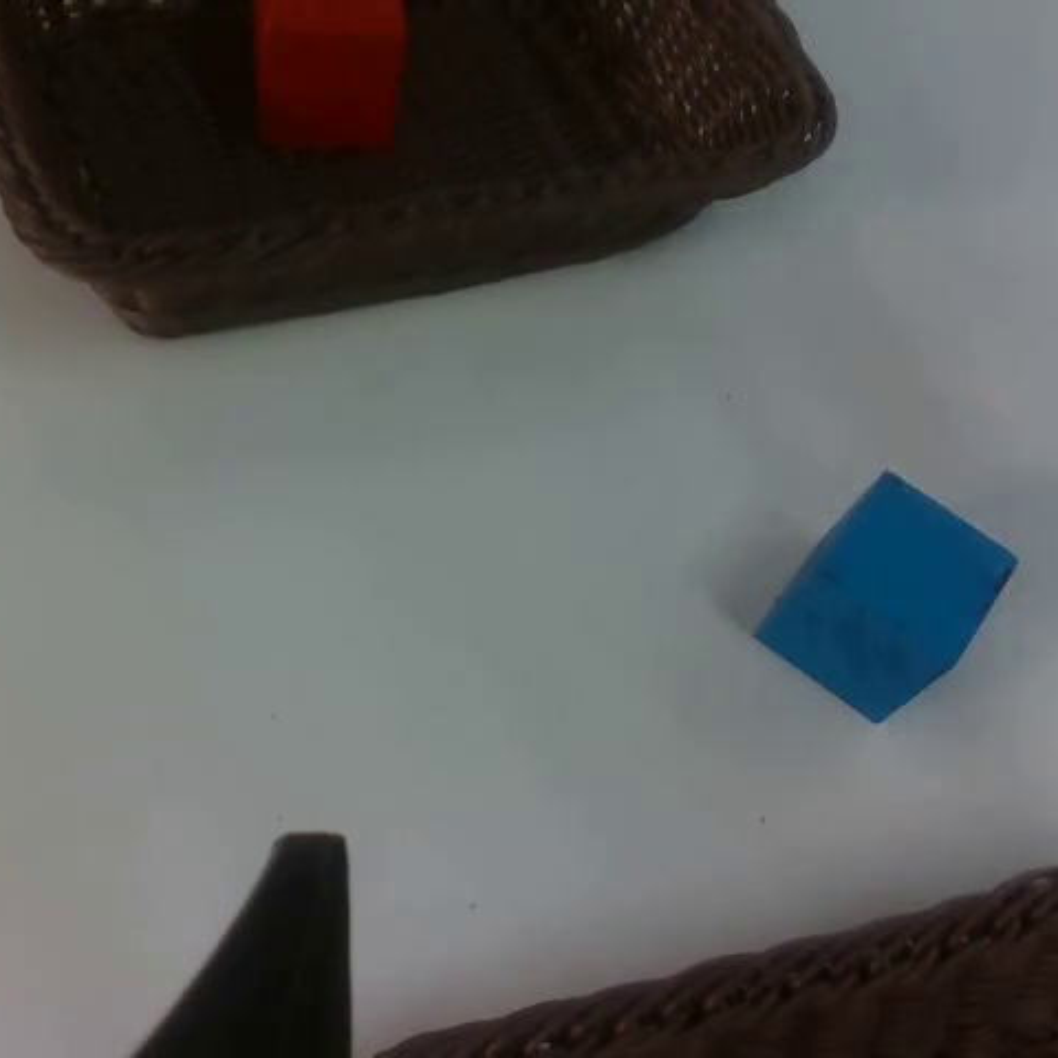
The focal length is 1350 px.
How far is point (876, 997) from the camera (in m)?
0.34
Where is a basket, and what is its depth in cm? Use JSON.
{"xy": [571, 131], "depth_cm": 54.2}
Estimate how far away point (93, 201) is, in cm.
48.5
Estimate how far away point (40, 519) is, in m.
0.44
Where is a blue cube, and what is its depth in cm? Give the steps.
Position in the image: (884, 605)
Edge pixels: (826, 688), (951, 512)
Size in pixels = √((951 - 826)² + (688 - 512)²) = 216 px
True size ≈ 6.8 cm
Distance from the camera = focal length × true size / size in pixels = 1350 × 6.8 / 216 = 42.5 cm
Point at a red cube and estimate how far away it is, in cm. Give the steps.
Position in the image: (327, 54)
Edge pixels: (258, 73), (402, 73)
Size in pixels = 402 - 258 = 144 px
True size ≈ 5.0 cm
Distance from the camera = focal length × true size / size in pixels = 1350 × 5.0 / 144 = 46.9 cm
